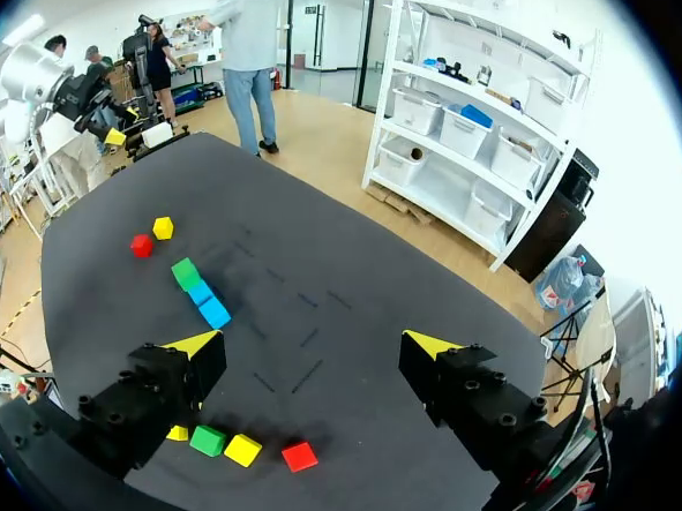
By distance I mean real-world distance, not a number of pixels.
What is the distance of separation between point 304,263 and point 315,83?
3835 mm

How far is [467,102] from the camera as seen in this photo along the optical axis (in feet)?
4.021

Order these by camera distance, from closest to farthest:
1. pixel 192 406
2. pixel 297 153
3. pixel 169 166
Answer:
pixel 192 406, pixel 169 166, pixel 297 153

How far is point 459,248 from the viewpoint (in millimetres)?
1484

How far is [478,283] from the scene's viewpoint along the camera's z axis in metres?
1.319

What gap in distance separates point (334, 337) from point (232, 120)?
2836 mm

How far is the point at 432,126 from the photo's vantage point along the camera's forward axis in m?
1.212

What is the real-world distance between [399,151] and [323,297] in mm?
1405

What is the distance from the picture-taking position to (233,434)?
0.214 m

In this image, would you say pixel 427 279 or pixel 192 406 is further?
pixel 427 279

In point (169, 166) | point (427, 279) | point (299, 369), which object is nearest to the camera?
point (299, 369)

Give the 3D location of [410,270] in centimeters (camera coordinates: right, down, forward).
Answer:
(12.0, 2.6, 41.1)

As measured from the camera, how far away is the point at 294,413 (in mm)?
248

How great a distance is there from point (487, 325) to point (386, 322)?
19.1cm

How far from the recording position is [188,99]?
7.939ft

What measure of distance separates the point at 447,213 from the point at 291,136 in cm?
165.4

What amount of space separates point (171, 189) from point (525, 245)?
1.797 metres

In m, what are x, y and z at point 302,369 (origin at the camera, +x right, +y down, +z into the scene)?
(-0.047, 0.147, 0.286)

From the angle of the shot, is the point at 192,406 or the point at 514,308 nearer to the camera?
the point at 192,406

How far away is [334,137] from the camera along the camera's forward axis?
2.252m

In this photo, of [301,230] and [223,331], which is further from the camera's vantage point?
[301,230]

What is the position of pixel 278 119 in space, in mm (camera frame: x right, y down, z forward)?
(-699, -1583, 2451)

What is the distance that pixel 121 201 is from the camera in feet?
1.391
